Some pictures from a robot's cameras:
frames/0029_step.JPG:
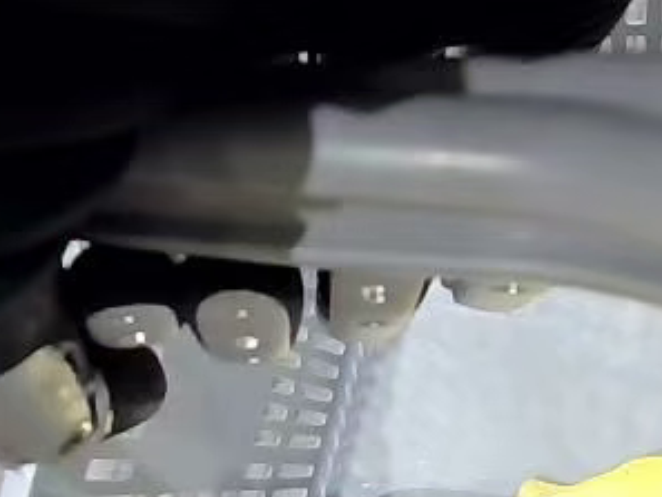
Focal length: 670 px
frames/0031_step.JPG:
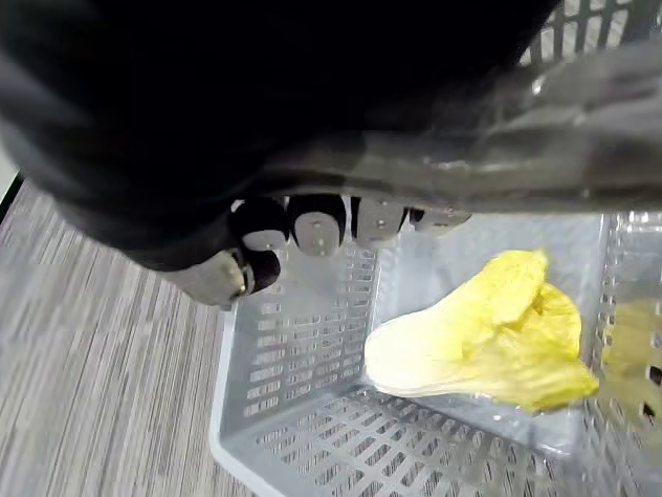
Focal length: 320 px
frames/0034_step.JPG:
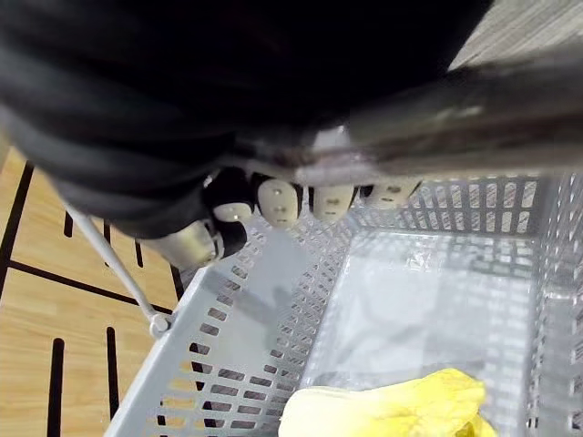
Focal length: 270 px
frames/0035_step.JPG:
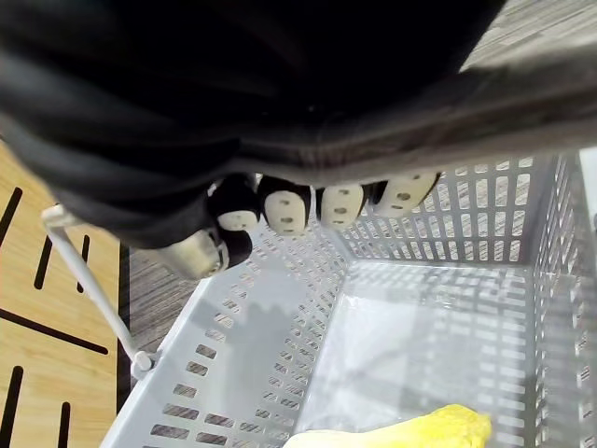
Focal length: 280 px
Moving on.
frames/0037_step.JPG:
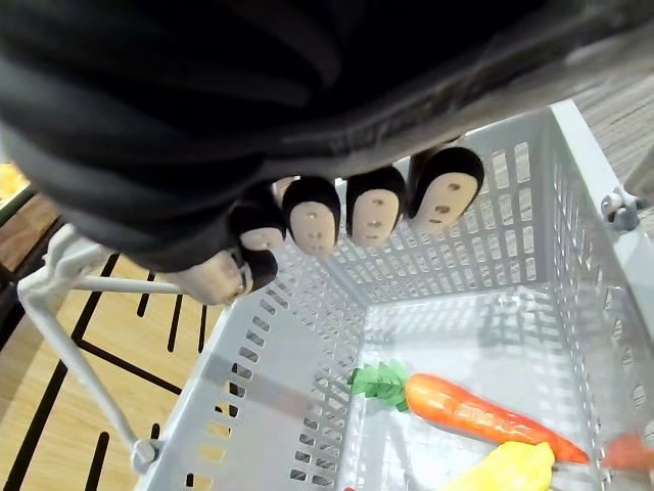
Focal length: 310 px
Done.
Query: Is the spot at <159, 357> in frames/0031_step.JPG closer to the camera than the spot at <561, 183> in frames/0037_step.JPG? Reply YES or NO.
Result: NO
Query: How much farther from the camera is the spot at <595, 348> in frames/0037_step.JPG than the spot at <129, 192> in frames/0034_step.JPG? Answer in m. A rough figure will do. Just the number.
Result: 0.11
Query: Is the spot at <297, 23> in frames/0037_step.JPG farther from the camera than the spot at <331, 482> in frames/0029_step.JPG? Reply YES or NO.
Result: NO
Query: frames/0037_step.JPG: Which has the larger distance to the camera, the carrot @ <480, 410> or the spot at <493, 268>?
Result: spot at <493, 268>
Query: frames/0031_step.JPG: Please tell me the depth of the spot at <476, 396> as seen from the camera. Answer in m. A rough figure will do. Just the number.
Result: 0.28
